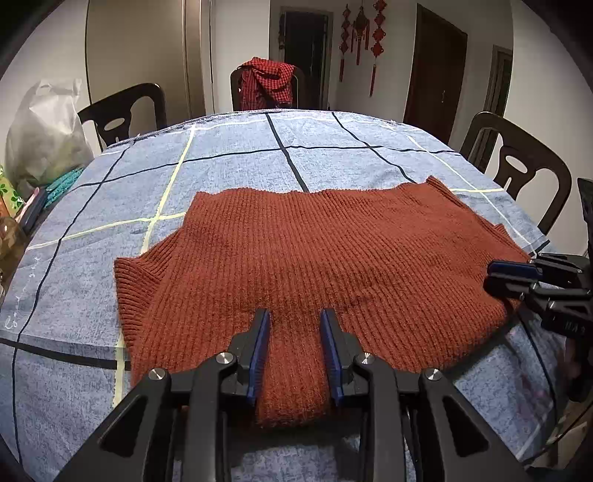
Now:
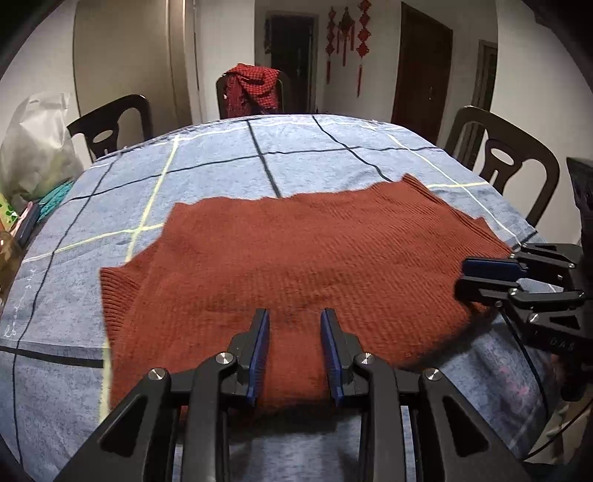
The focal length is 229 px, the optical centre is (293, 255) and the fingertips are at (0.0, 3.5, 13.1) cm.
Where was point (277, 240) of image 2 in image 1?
[308, 235]
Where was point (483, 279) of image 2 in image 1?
[508, 276]
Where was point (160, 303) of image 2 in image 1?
[184, 299]
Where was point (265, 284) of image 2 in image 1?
[301, 282]
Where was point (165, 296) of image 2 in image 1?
[189, 292]
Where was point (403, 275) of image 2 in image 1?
[438, 277]
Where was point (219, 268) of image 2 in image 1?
[247, 262]
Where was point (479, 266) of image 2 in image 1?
[503, 267]
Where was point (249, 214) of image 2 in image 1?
[276, 207]
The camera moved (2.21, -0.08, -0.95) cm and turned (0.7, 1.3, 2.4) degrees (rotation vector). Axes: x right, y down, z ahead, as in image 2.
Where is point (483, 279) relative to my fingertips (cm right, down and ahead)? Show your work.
In image 1: (508, 276)
Lens distortion: too large to triangulate
Depth ≈ 11.8 cm
Right of the camera ≈ 13.3 cm
Down from the camera ≈ 1.7 cm
Offset = (right, down, depth) - fingertips = (13.3, 1.7, 11.8) - (0.0, 3.5, 13.1) = (13.3, -1.8, -1.3) cm
Between the fingers? no
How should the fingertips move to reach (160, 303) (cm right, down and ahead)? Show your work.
In image 1: (184, 299)
Lens distortion: too large to triangulate
Depth ≈ 13.4 cm
Right of the camera ≈ -9.0 cm
Down from the camera ≈ 3.2 cm
Offset = (right, down, depth) - fingertips = (-9.0, 3.2, 13.4) - (0.0, 3.5, 13.1) = (-9.0, -0.3, 0.3) cm
Between the fingers? no
